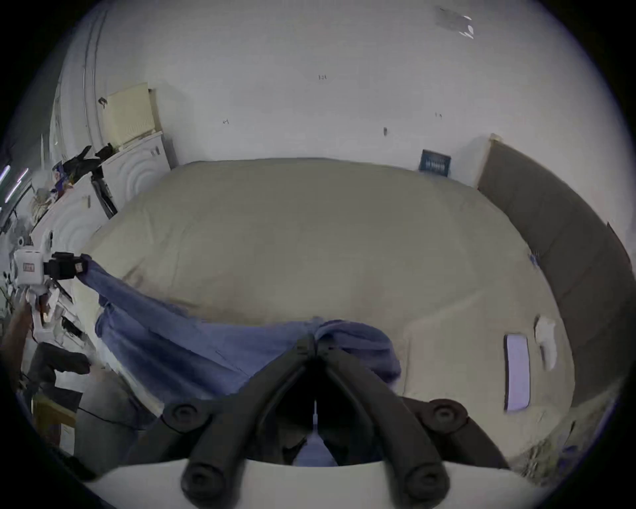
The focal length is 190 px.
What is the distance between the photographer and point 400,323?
28.7cm

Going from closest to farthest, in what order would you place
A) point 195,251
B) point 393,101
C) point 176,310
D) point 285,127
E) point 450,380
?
point 450,380 → point 176,310 → point 195,251 → point 393,101 → point 285,127

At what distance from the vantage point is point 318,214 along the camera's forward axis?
0.52 m

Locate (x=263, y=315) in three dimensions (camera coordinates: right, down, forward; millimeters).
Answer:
(-94, 105, 304)

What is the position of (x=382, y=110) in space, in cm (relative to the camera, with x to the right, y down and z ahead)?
(32.3, -72.7, 73.2)

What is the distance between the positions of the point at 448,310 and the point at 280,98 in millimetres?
1171

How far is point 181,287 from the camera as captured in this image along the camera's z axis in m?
0.34

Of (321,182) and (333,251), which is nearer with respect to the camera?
(333,251)

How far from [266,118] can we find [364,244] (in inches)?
38.55

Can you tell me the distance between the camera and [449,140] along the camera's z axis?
718 mm

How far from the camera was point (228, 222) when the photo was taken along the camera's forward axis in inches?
19.72

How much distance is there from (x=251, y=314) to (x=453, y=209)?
697 mm

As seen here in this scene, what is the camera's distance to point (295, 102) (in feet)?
2.60

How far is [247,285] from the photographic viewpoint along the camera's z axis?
348 millimetres

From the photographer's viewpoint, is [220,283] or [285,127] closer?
[220,283]

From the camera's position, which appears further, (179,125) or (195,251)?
(179,125)

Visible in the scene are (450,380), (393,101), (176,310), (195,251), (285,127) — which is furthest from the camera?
(285,127)

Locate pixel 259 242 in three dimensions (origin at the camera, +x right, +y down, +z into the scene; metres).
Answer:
(-0.141, -0.031, 0.438)

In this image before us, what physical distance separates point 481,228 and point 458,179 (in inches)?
23.08

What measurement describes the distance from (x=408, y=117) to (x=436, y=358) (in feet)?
3.36

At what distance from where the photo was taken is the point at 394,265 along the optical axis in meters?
0.38

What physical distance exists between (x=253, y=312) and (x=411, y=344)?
0.27 m

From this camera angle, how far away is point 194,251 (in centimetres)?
41.7
